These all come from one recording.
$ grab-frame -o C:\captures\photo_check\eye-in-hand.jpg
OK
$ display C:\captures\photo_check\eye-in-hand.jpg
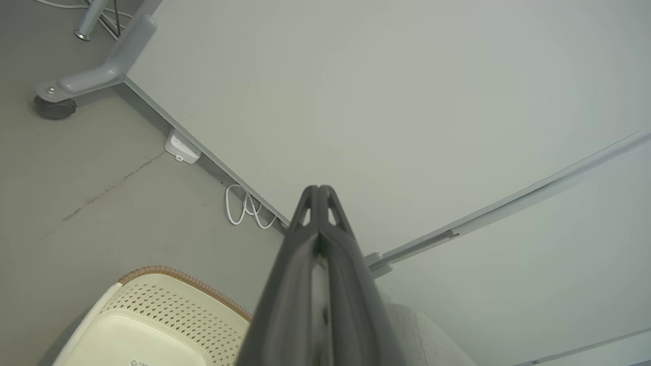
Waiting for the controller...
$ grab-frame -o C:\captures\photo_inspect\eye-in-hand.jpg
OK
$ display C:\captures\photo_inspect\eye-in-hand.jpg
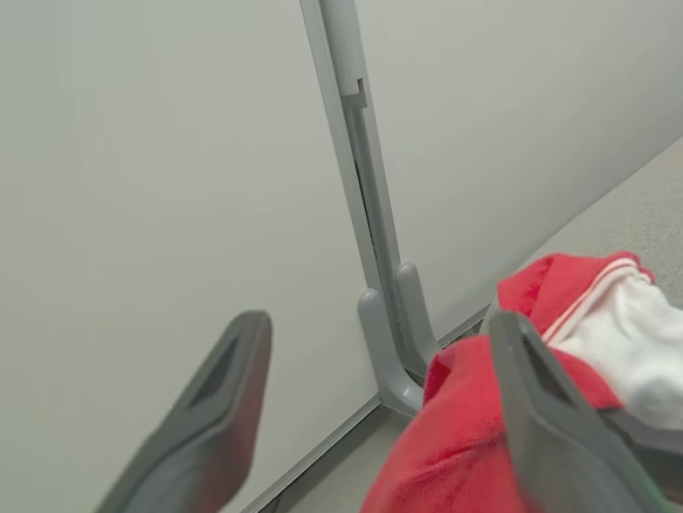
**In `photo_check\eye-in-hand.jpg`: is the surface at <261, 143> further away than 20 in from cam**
Yes.

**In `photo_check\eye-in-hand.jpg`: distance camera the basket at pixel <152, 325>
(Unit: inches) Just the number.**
17.3

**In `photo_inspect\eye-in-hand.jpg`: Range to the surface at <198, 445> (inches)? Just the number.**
3.1

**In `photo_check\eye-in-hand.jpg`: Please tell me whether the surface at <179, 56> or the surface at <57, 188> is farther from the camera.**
surface at <179, 56>

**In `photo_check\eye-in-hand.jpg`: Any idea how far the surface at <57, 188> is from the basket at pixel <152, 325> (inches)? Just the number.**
12.4

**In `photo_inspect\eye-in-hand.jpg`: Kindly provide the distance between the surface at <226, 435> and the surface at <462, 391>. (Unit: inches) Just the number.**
2.6

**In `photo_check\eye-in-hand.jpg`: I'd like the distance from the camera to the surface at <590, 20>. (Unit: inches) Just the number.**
19.5

